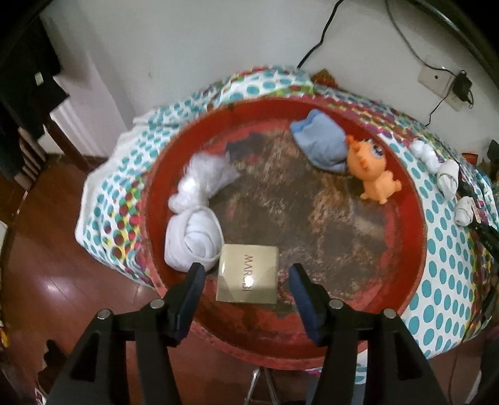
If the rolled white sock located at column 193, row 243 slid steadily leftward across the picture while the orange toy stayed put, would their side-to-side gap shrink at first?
no
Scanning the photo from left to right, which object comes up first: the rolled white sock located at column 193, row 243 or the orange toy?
the rolled white sock
